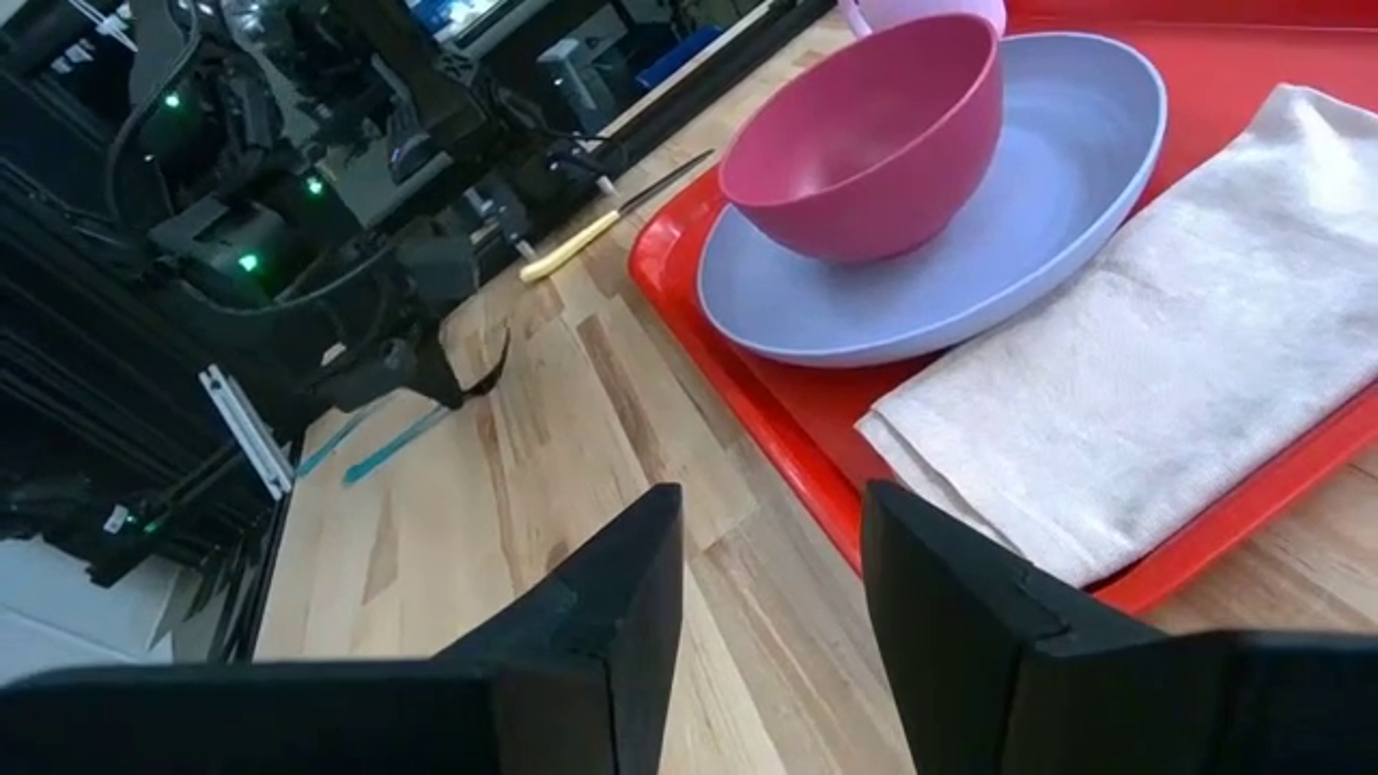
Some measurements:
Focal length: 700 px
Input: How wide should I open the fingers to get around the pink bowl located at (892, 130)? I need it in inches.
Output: roughly 4.9 inches
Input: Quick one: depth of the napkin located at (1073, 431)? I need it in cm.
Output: roughly 26.0 centimetres
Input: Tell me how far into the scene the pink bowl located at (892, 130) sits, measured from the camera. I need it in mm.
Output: roughly 406 millimetres
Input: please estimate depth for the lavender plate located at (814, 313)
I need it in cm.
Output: roughly 38.7 centimetres
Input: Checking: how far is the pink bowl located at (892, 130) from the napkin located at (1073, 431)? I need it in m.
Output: roughly 0.224 metres
